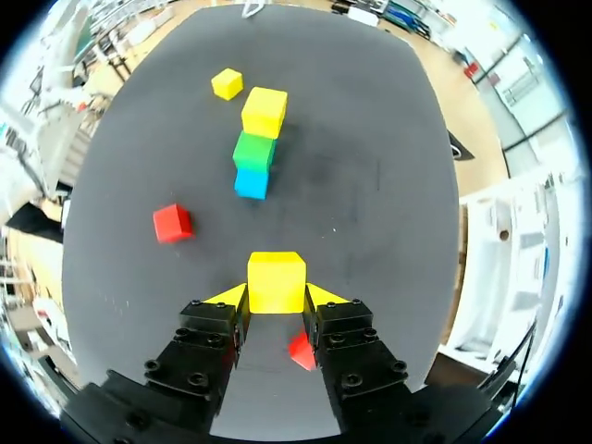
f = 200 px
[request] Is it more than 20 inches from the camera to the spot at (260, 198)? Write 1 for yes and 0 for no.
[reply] 0
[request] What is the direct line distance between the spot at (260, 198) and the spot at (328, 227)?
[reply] Best guess: 3.2 inches.
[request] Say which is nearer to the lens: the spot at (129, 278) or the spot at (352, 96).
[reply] The spot at (129, 278) is closest.
